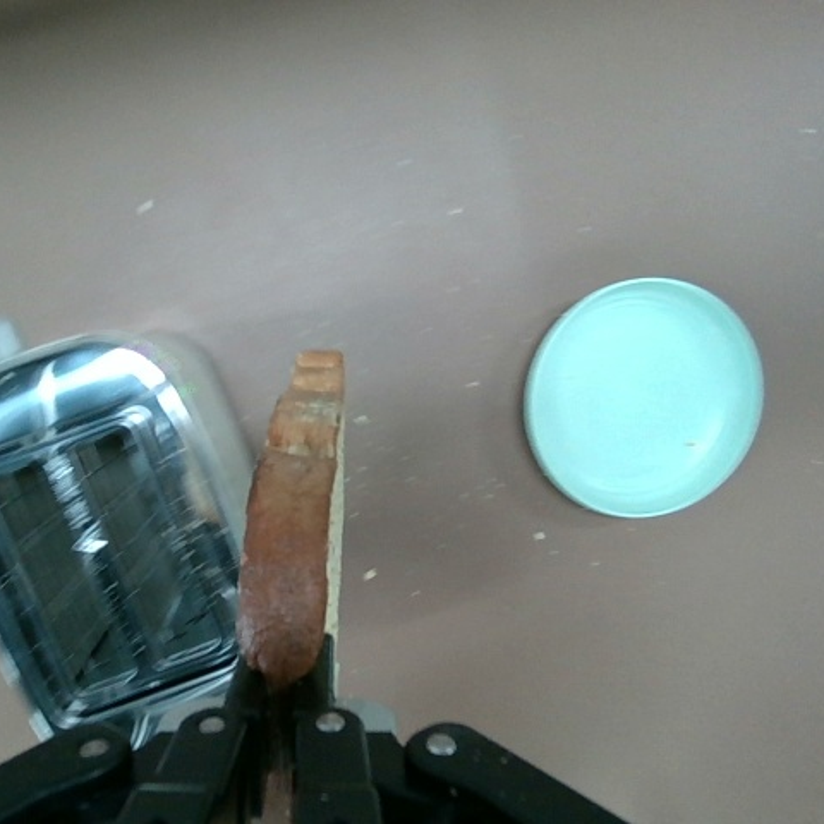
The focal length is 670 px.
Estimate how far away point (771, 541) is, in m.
0.591
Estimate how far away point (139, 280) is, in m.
0.533
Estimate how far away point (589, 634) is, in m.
0.592
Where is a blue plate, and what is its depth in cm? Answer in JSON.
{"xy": [644, 390], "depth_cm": 56.2}
